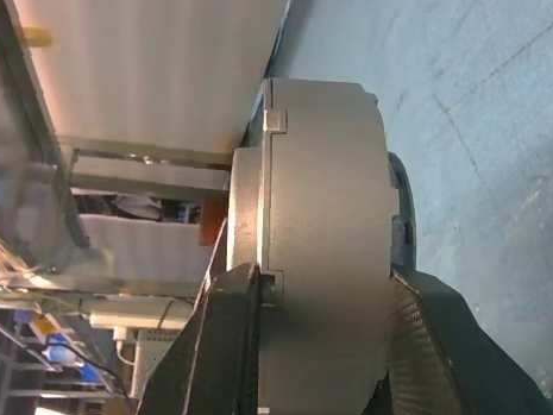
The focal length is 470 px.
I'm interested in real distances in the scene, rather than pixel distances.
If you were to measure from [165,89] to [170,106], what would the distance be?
47 mm

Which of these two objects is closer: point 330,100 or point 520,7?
point 330,100

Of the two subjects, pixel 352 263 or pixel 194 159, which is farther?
pixel 194 159

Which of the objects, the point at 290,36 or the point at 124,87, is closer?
the point at 290,36

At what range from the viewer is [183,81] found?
0.950 metres

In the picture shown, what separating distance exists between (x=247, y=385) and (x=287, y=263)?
0.097 feet

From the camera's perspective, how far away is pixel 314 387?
9.7cm

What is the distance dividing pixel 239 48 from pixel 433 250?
0.726m

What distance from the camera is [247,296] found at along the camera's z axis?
77 millimetres

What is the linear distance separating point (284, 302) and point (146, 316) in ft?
3.357

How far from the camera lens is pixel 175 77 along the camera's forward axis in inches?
37.21

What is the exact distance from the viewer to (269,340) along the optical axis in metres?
0.091

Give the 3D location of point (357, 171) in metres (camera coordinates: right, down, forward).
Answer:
(0.016, -0.007, 0.096)

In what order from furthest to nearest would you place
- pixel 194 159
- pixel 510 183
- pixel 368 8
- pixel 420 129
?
pixel 194 159
pixel 368 8
pixel 420 129
pixel 510 183

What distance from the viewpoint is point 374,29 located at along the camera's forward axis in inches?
14.00

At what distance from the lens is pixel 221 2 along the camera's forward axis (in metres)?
0.812

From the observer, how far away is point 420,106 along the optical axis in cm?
27.5

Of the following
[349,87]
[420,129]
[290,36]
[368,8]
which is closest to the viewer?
[349,87]

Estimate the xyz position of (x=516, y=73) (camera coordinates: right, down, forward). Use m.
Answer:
(0.099, -0.055, 0.197)

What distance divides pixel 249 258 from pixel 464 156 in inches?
6.47

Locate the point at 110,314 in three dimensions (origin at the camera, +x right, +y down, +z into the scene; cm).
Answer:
(-37.0, 23.8, 102.8)

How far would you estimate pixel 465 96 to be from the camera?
0.759ft

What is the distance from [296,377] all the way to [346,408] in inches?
0.60
